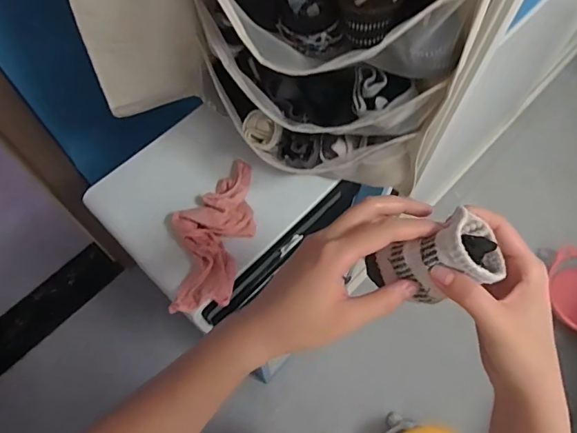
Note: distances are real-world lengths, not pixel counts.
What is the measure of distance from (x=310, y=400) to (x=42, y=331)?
0.932 m

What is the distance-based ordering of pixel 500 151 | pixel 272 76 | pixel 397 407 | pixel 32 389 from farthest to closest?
pixel 500 151, pixel 32 389, pixel 397 407, pixel 272 76

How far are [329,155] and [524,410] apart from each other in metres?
0.377

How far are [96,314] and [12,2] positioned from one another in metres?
1.086

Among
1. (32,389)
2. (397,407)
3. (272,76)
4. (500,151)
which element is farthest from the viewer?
(500,151)

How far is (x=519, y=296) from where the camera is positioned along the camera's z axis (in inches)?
11.28

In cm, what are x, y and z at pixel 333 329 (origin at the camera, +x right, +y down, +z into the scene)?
(2.9, 7.3, 29.3)

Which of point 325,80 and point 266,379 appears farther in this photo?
point 266,379

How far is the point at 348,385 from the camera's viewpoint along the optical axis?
1.363m

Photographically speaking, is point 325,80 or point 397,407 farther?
point 397,407

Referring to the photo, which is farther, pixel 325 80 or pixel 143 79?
pixel 143 79

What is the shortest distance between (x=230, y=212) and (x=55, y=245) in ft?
6.144

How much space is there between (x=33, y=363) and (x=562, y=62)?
2336mm

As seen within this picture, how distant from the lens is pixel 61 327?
153.9cm

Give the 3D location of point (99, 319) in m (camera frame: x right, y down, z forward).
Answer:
(-0.649, 0.354, 1.557)

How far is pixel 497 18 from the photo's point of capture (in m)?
0.618

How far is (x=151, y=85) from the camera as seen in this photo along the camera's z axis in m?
0.594

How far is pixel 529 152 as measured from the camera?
6.205 ft

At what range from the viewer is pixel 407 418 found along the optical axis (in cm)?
133.8

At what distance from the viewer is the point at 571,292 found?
1.495 m

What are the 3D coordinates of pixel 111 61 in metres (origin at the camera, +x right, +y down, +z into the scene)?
(-0.208, -0.183, 0.534)

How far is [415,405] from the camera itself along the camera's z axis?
1.332 m

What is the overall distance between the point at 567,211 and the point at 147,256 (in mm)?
1752
